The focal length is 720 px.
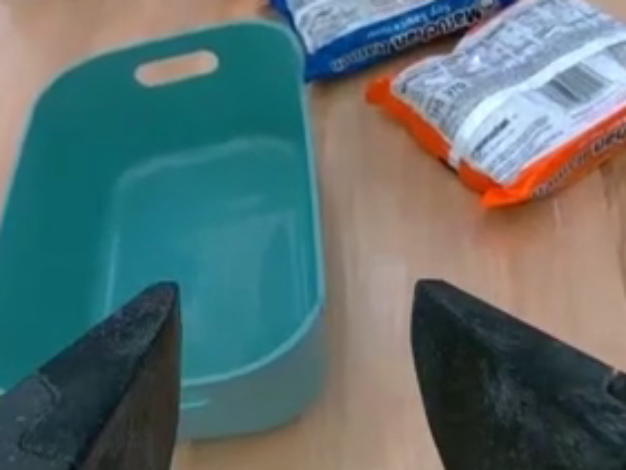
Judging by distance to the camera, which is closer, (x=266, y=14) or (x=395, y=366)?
(x=395, y=366)

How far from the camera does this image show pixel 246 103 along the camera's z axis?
1.335 ft

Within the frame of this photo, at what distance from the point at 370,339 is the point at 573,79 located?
0.538ft

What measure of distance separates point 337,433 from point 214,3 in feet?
1.147

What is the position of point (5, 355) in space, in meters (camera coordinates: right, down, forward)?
(-0.131, 0.051, 0.298)

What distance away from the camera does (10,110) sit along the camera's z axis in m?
0.508

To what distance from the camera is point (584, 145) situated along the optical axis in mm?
350

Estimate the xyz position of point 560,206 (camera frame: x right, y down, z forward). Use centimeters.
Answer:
(11.8, -1.5, 36.3)

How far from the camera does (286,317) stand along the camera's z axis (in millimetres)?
354

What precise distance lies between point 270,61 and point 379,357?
6.45 inches

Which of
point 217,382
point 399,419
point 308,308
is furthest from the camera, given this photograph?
point 308,308

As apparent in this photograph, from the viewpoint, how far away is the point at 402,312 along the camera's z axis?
345mm

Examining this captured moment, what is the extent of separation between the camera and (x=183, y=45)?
0.380 metres

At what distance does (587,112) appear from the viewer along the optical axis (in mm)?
354

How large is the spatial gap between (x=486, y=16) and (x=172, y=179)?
0.684ft

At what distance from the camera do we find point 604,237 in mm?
348

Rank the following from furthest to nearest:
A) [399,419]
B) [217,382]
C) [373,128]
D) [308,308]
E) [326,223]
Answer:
[373,128] → [326,223] → [308,308] → [399,419] → [217,382]

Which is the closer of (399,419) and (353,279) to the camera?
(399,419)

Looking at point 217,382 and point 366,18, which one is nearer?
point 217,382

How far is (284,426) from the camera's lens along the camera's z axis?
32.3 cm

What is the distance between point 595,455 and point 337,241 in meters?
0.312

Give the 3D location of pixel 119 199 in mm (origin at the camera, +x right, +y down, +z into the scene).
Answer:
(-116, -21, 420)

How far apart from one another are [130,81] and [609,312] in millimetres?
265
